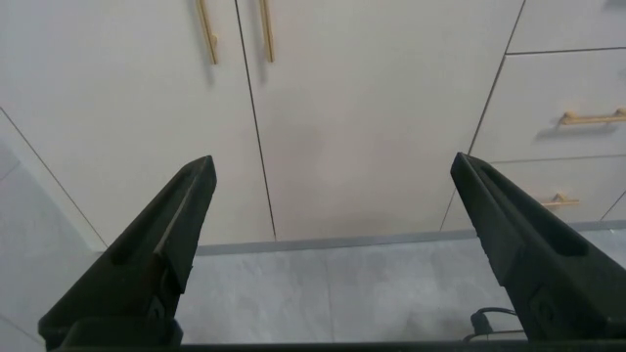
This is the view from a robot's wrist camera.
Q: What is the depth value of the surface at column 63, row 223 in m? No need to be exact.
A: 0.67 meters
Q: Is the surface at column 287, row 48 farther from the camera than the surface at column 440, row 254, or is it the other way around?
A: the surface at column 440, row 254
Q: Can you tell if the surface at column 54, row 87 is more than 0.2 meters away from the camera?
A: yes
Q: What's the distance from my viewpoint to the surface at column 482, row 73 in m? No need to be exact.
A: 0.51 meters
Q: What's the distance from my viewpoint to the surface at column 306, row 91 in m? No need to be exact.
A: 0.52 meters
